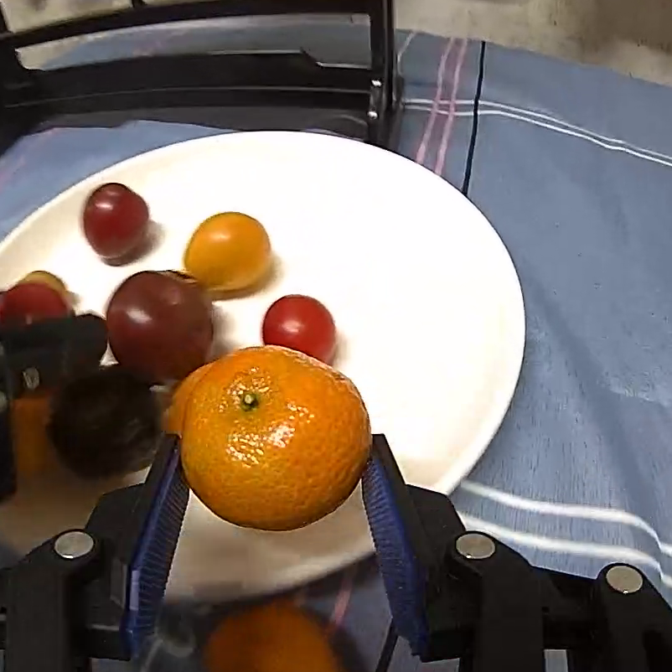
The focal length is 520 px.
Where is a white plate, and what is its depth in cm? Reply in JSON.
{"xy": [415, 278], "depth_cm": 23.1}
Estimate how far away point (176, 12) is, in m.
0.305
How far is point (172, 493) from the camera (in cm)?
9.6
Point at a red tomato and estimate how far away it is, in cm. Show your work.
Pixel: (298, 323)
Endpoints: (266, 313), (335, 335)
Apparent span = sqrt((335 - 266)**2 + (335 - 313)**2) = 72 px
True span ~ 2.8 cm
Distance = focal length * true span / apparent span = 520 * 2.8 / 72 = 20.2 cm
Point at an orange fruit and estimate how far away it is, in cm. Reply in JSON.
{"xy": [275, 444], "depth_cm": 9.9}
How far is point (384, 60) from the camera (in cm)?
28.2
